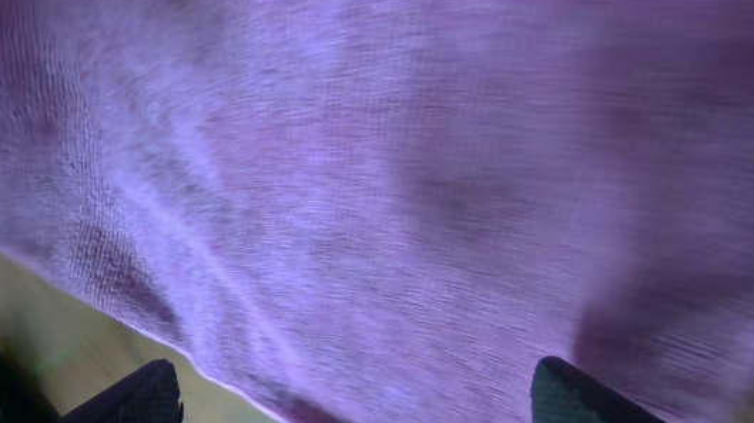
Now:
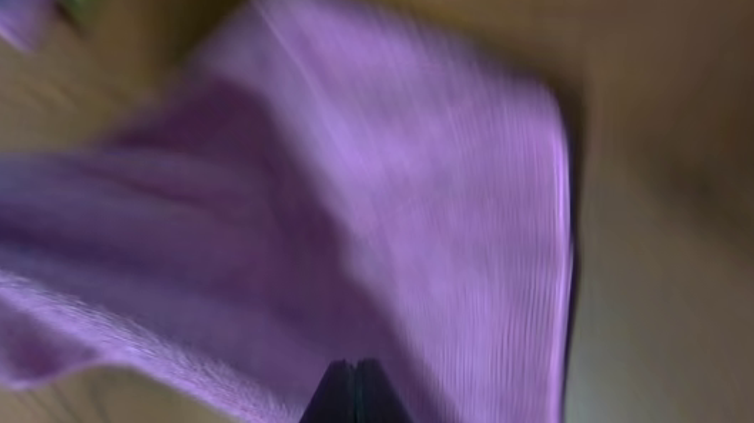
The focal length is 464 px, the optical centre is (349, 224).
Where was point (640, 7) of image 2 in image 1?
out of view
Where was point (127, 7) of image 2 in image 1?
out of view
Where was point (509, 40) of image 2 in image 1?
out of view
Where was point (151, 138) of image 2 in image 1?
out of view
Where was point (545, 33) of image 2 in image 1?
out of view
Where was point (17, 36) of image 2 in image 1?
out of view
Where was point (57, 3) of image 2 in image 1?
out of view
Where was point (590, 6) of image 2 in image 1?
out of view
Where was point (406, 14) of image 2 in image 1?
out of view
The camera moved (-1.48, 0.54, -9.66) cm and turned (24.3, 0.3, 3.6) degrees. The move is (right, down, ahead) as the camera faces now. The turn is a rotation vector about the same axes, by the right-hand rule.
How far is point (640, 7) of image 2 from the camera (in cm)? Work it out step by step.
In image 1: out of view, so can't triangulate
Depth by eye: about 16.3 cm
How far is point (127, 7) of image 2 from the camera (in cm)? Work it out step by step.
In image 1: out of view, so can't triangulate
Depth by eye: about 32.9 cm
